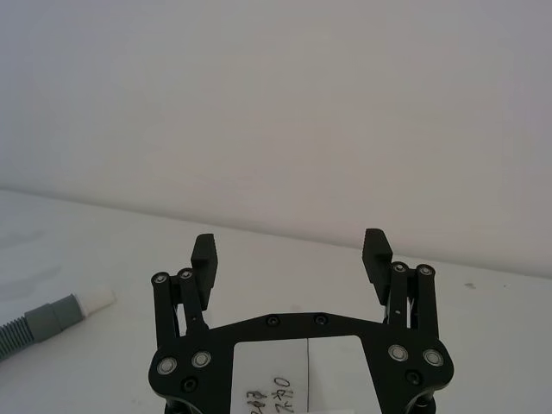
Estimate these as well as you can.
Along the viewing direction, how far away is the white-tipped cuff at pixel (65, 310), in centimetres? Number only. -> 27.6
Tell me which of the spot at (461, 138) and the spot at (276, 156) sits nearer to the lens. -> spot at (461, 138)
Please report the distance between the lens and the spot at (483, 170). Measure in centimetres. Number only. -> 32.3
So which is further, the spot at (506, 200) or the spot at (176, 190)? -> spot at (176, 190)
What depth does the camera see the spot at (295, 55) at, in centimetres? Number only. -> 31.0
